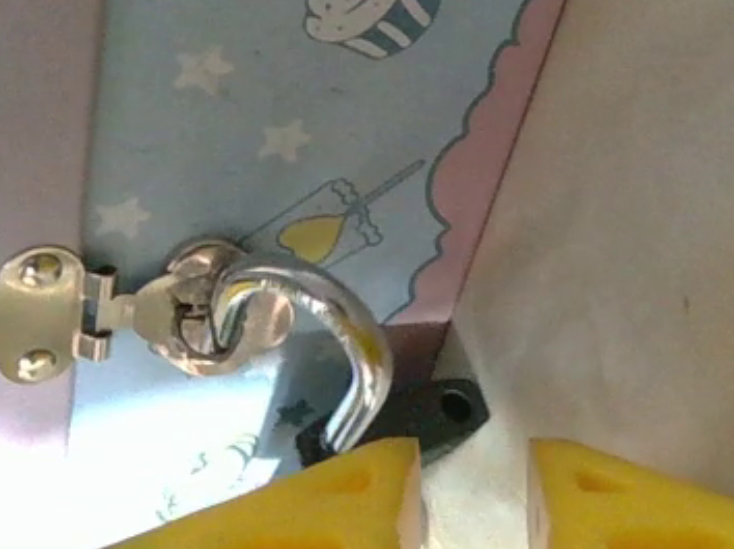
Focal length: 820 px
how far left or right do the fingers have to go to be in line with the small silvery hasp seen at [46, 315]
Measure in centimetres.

Left: 5.5 cm.

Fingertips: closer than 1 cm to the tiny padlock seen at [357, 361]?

No.

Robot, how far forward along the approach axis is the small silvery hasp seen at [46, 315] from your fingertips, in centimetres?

1.6 cm.

